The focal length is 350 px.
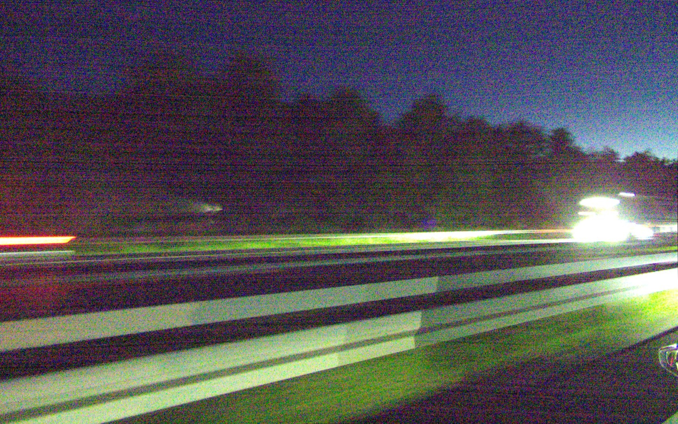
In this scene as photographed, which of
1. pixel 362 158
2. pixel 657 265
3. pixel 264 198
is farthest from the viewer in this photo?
pixel 362 158

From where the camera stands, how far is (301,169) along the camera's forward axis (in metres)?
29.5

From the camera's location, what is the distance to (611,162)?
61802 mm

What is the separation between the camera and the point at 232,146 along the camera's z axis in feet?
86.2

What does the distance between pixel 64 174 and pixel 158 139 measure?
5.78 meters

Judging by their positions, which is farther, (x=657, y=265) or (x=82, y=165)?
(x=82, y=165)

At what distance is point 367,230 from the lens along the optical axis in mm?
29954

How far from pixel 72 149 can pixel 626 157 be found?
9533 cm

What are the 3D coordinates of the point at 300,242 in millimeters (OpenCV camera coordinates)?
(-2748, 1838, 23422)

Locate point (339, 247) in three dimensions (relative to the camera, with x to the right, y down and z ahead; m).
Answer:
(-0.10, 1.95, 21.32)

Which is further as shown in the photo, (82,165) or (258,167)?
(258,167)

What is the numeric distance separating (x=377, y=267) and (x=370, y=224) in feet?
81.5

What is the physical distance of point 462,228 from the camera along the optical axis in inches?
1415

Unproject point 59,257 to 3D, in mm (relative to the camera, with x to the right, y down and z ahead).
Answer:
(-7196, 1042, 8880)

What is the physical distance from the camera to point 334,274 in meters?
5.73

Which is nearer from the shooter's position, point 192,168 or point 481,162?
point 192,168

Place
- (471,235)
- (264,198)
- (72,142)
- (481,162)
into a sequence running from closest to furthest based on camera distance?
1. (72,142)
2. (264,198)
3. (471,235)
4. (481,162)

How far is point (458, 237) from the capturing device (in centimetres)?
3108

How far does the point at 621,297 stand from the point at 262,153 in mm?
24001

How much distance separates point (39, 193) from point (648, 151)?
89369mm

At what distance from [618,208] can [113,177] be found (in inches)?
1676

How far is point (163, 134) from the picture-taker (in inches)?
930

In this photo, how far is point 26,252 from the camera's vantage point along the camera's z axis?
8.35m
